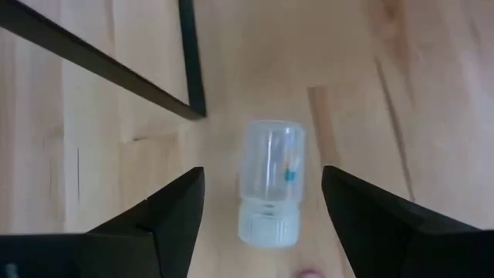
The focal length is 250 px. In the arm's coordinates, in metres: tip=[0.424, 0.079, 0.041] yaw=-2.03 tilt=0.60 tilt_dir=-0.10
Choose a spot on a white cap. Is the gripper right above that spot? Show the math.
White cap: at (268, 225)
Where the gripper would land: (277, 181)
Offset right in the picture: about -0.006 m
Offset up in the picture: about -0.024 m
Picture right, in the arm's axes = (cos(yaw), sin(yaw)) = (cos(-2.03), sin(-2.03)) = (-0.443, -0.896)
Picture up, in the arm's axes = (-sin(yaw), cos(yaw)) = (0.896, -0.443)
Move = offset right * picture right + offset up * picture up = -0.006 * (-0.443, -0.896) + (-0.024) * (0.896, -0.443) = (-0.019, 0.016) m
Target = tip + move = (0.424, 0.079) + (-0.019, 0.016) = (0.405, 0.095) m
Distance to move = sqrt((-0.019)^2 + 0.016^2) = 0.025 m
Lined up (within 0.02 m)? 0.025 >= 0.02, so no
